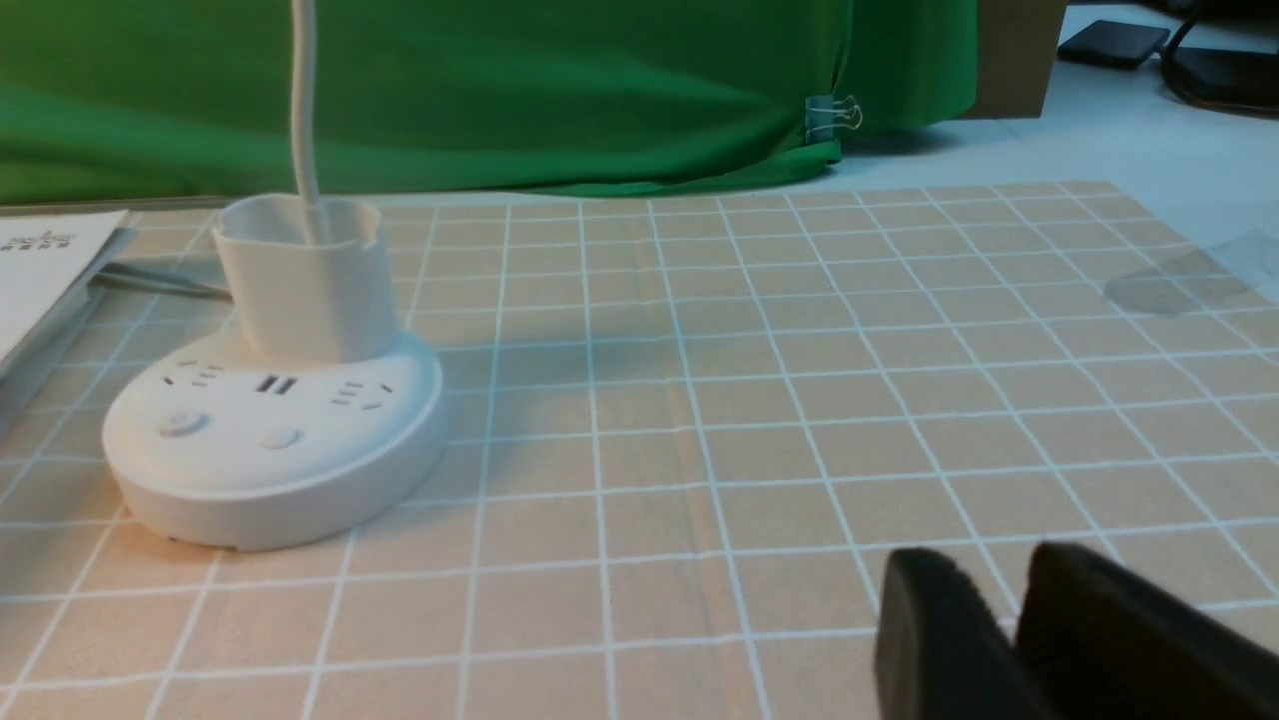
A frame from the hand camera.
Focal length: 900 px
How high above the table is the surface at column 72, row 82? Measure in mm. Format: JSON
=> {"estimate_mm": 76}
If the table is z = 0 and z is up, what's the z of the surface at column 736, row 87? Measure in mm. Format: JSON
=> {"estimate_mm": 62}
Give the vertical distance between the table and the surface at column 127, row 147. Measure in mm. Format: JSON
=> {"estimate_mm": 39}
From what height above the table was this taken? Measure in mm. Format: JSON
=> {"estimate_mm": 248}
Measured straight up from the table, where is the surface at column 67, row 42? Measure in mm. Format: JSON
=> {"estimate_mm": 100}
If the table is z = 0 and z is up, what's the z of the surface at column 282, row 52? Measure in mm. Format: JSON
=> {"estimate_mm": 90}
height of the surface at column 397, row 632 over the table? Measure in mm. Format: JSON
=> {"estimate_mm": 0}
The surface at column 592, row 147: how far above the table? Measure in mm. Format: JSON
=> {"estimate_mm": 26}
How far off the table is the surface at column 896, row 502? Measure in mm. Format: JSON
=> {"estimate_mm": 0}
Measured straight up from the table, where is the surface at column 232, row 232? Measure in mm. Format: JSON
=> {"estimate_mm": 82}
